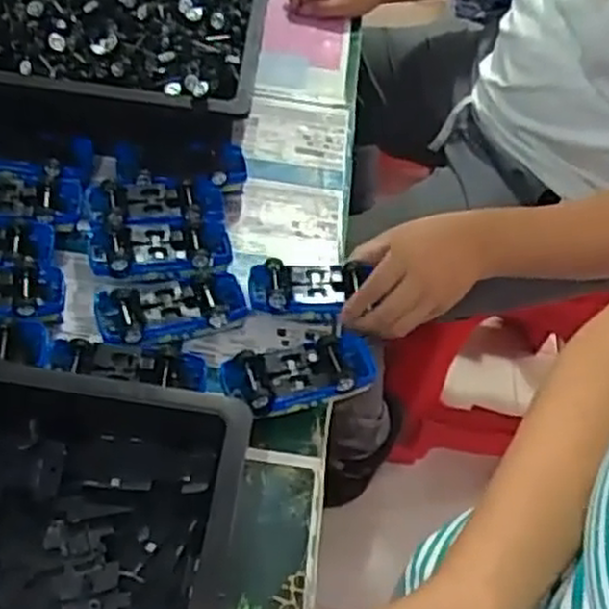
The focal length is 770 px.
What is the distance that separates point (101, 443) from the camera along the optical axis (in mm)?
576

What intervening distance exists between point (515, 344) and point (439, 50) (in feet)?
2.172

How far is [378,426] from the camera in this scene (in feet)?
3.896

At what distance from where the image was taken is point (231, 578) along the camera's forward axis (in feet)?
1.896

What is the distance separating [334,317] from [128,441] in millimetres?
216

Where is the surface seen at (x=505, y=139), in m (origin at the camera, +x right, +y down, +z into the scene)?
(0.244, -0.200, 0.944)

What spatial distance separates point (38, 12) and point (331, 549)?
935mm

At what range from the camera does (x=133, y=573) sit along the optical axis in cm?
53.8

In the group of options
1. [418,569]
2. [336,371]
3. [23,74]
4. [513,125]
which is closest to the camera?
[418,569]

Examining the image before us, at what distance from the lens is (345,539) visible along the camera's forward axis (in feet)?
4.314

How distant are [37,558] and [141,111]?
0.441 meters

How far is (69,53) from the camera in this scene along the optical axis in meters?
0.797

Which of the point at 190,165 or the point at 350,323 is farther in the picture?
the point at 190,165

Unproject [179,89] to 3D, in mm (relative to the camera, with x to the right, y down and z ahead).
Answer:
(-126, -215, 778)

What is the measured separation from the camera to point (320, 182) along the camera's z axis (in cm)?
85.3

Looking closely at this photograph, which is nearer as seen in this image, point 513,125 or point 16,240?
point 16,240

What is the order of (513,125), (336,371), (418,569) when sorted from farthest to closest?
(513,125)
(336,371)
(418,569)

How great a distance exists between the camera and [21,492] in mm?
540

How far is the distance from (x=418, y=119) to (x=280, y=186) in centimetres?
45.1

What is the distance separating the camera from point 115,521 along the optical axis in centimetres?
54.6

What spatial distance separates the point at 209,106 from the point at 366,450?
65.7 centimetres

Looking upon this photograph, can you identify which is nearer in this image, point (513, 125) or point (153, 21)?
point (153, 21)

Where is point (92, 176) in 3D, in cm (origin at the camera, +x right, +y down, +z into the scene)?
(-22.1, -13.3, 80.5)
